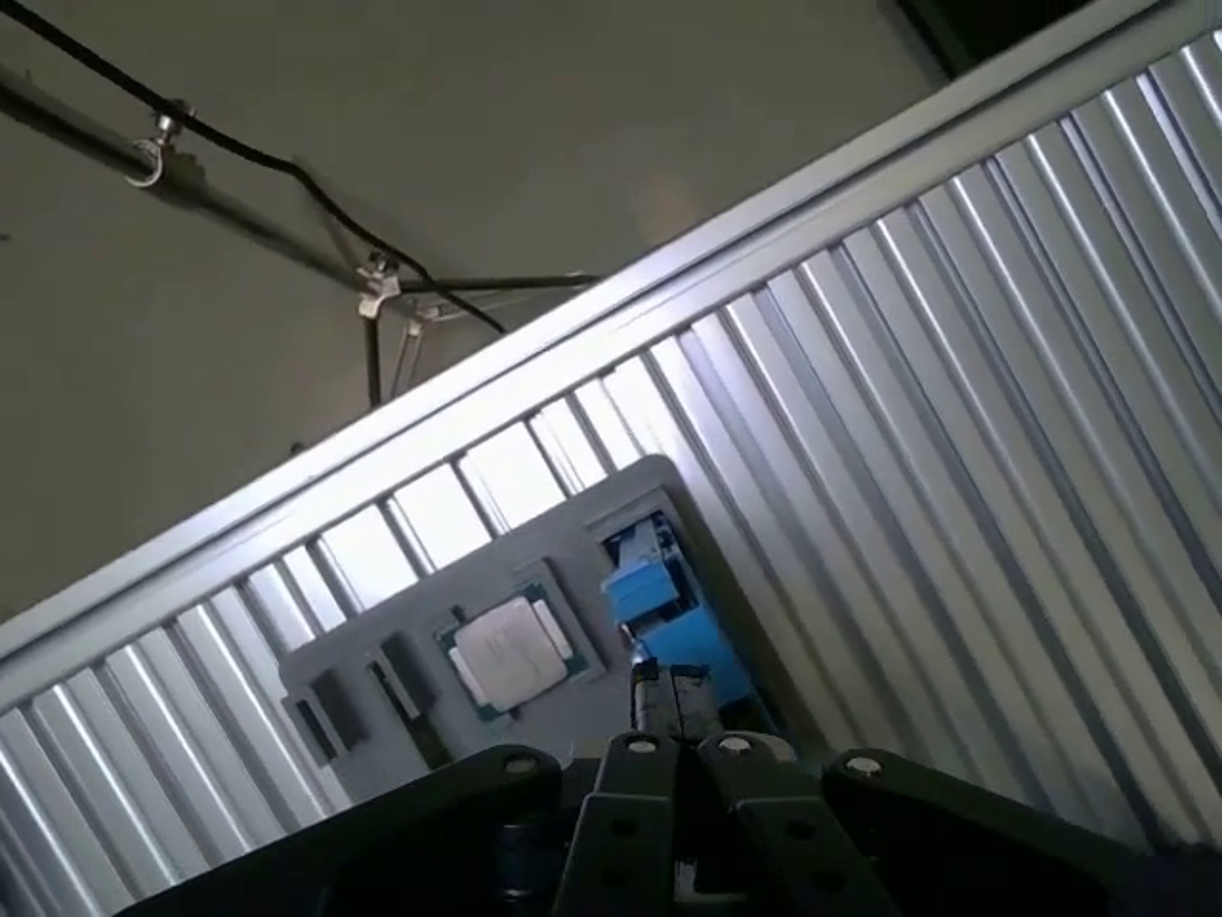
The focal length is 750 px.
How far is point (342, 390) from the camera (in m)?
1.140
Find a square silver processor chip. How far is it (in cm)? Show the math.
Location: (510, 650)
Endpoints: (463, 681), (557, 627)
Size in the image = √((557 − 463)² + (681 − 627)²) = 108 px
Real size ≈ 4.8 cm
Distance = focal length × real size / size in the image = 750 × 4.8 / 108 = 33.3 cm
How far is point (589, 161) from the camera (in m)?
1.120
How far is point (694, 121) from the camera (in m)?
1.115
